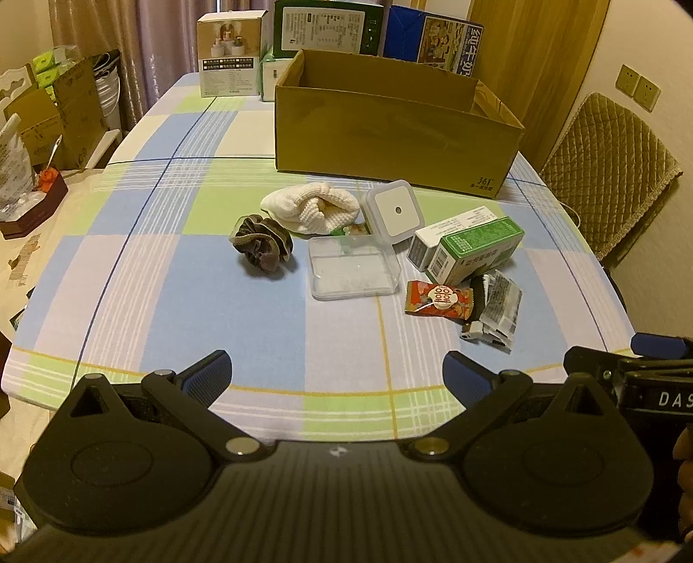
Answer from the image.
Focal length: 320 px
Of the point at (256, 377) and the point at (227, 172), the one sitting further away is the point at (227, 172).
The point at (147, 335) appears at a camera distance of twenty-six centimetres.
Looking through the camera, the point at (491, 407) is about seven centimetres away.
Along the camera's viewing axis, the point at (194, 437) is six centimetres out.
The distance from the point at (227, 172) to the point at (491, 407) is forty-four centimetres.
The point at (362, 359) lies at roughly twenty-seven centimetres from the camera.
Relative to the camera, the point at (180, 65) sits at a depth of one hundred twenty-two centimetres.
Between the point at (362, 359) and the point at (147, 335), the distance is twenty centimetres.
